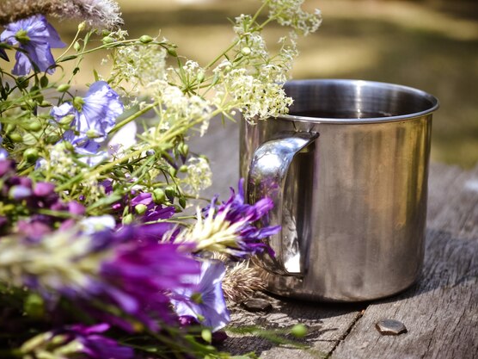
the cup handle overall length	5.6 centimetres.
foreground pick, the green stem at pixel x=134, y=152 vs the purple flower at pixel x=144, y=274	The purple flower.
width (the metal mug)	7.9 centimetres.
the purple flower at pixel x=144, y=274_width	3.1 centimetres.
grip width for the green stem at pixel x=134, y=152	0.2 centimetres.
